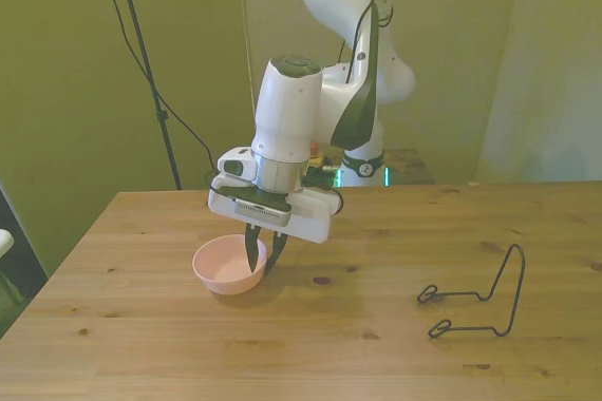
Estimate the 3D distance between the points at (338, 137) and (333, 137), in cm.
0.8
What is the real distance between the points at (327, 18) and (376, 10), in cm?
8.2
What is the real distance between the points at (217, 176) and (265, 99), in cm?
14.8
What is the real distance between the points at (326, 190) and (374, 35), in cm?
26.3
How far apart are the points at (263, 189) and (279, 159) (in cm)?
6.0
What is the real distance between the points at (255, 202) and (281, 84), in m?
0.187
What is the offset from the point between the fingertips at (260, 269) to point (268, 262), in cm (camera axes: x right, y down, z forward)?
1.6, -1.5, -2.5
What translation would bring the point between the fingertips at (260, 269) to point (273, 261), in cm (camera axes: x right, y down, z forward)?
2.4, -1.7, -2.8
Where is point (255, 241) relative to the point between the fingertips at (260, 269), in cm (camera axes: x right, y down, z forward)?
-0.5, -5.1, -3.6
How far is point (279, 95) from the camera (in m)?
0.538
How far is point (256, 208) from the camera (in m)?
0.646
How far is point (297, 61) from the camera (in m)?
0.556
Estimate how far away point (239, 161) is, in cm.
60.5
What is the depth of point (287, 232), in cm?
65.1
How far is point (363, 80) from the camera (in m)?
0.641
